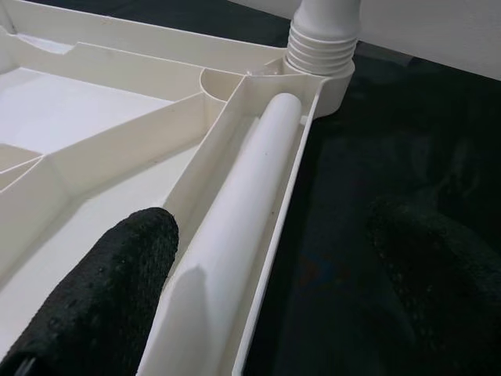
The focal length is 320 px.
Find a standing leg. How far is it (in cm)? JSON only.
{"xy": [321, 47], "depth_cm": 21.3}
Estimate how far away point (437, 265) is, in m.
0.070
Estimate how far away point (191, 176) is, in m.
0.163
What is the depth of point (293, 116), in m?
0.211
